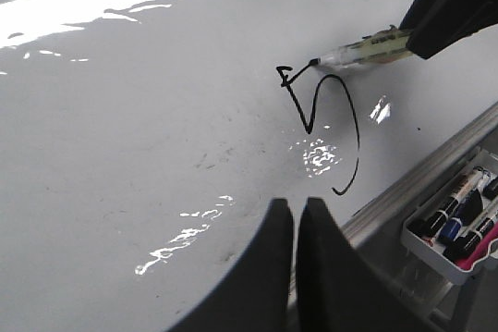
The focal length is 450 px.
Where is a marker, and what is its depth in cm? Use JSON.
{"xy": [384, 46], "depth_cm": 34.6}
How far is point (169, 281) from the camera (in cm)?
26.2
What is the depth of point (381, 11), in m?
0.43
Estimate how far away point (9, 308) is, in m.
0.22
